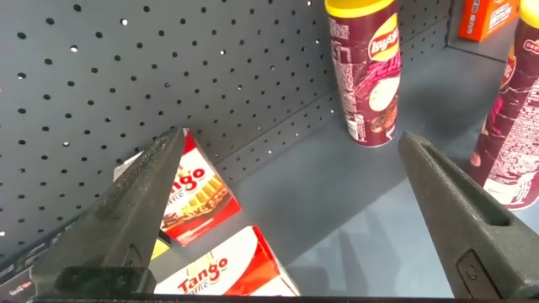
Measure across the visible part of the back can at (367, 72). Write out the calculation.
Actual span ≈ 7.5 cm
Edges: (336, 74), (400, 71)
Span in the image = √((400 - 336)² + (74 - 71)²) = 64 px
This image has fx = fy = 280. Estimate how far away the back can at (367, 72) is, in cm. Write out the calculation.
Depth = focal length × actual span / span in the image = 280 × 7.5 / 64 = 32.8 cm
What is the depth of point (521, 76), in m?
0.196
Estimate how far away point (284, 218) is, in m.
0.363
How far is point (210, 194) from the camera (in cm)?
35.0
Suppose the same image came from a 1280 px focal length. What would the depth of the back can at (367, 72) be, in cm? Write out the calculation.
Depth = focal length × actual span / span in the image = 1280 × 7.5 / 64 = 150.0 cm
